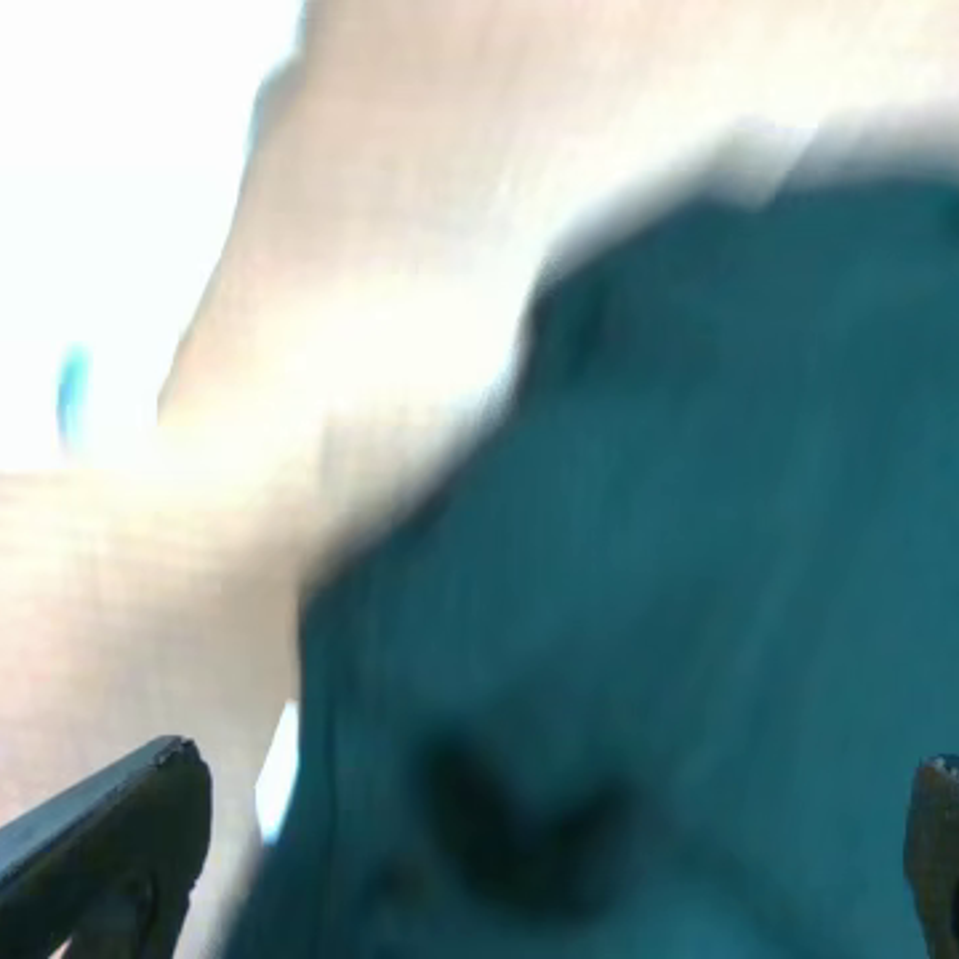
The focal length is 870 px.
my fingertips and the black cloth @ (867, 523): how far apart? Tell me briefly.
The black cloth @ (867, 523) lies roughly 0.208 m from the fingertips.

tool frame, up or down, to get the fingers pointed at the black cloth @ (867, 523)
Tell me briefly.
It's down in the gripper's frame.

